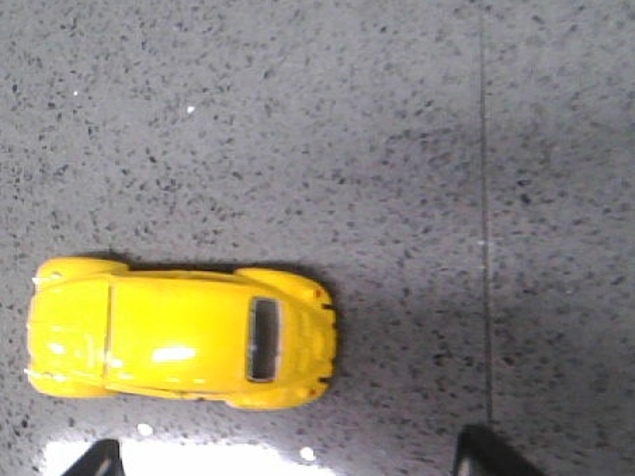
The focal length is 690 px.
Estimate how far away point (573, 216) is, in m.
0.236
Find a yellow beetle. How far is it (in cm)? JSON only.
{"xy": [242, 339], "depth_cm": 21.4}
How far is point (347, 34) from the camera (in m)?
0.251
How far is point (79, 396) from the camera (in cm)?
23.5
